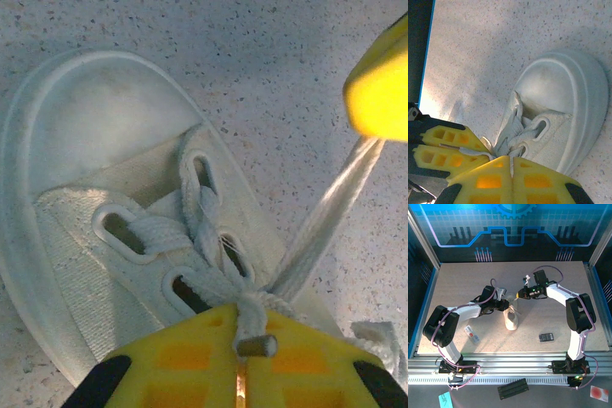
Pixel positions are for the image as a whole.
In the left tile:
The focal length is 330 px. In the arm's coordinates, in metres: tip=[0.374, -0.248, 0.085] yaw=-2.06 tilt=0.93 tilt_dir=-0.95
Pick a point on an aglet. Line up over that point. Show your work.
Aglet: pixel (260, 343)
Spot straight below the gripper: (160, 320)
Gap right in the image ≈ -0.013 m (as if seen from straight overhead; perspective puts the point's pixel right of the landing spot)
Gap up in the image ≈ -0.003 m
Image right, in the arm's axes = (cos(yaw), sin(yaw)) = (cos(-2.06), sin(-2.06)) = (-0.470, -0.883)
Image up, in the arm's axes = (-sin(yaw), cos(yaw)) = (0.883, -0.470)
Move = gap right × image right + gap up × image up = -0.013 × (-0.470, -0.883) + (-0.003) × (0.883, -0.470) = (0.003, 0.013) m
Goal = tip + move = (0.374, -0.248) + (0.003, 0.013) = (0.377, -0.235) m
Length of the move = √(0.003² + 0.013²) = 0.013 m
Already lined up (within 0.02 m)? 0.013 < 0.02, so yes
